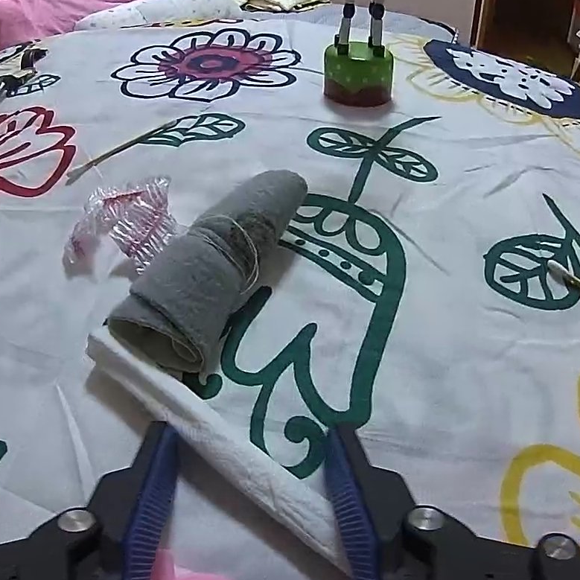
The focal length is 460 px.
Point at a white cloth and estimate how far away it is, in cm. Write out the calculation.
Pixel: (221, 445)
Endpoints: (209, 465), (239, 427)
Size in pixels = sqrt((239 - 209)**2 + (465 - 427)**2) = 48 px
Physical size ~ 1.4 cm
Distance from the camera = focal length * physical size / size in pixels = 460 * 1.4 / 48 = 13.4 cm
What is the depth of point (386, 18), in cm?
179.2
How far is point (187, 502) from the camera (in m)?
0.12
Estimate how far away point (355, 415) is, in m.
0.13
